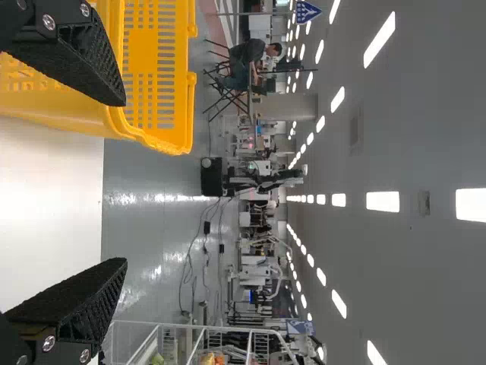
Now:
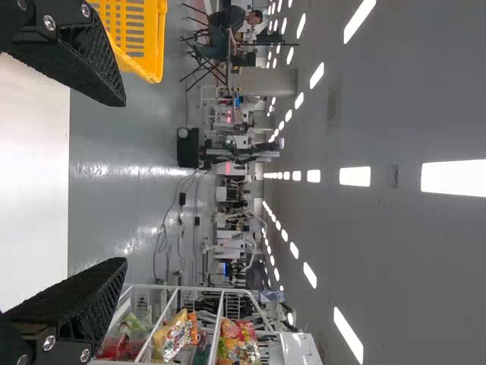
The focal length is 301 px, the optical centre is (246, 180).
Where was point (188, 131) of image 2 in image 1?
[212, 161]
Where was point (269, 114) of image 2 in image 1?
[290, 137]
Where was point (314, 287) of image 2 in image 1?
[344, 316]
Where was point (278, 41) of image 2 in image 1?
[297, 67]
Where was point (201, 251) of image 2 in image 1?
[226, 279]
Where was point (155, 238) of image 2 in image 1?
[180, 268]
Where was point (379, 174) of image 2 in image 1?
[409, 200]
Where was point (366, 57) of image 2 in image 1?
[388, 81]
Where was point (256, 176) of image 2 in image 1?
[279, 199]
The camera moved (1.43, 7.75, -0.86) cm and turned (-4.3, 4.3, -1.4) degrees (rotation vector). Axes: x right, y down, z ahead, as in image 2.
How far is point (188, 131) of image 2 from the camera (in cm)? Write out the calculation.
In image 1: (212, 161)
Lens distortion: small
Without the rotation = (212, 161) rotated by (4.3, -4.3, 1.4) degrees = (189, 137)
Disparity in y = 137 − 131 = 6 px, too small to triangulate
Depth ≈ 439.6 cm
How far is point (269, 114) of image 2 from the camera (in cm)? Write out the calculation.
In image 1: (290, 137)
Lens distortion: small
Without the rotation = (290, 137) rotated by (4.3, -4.3, 1.4) degrees = (269, 115)
Disparity in y = 115 − 114 = 1 px, too small to triangulate
Depth ≈ 927.3 cm
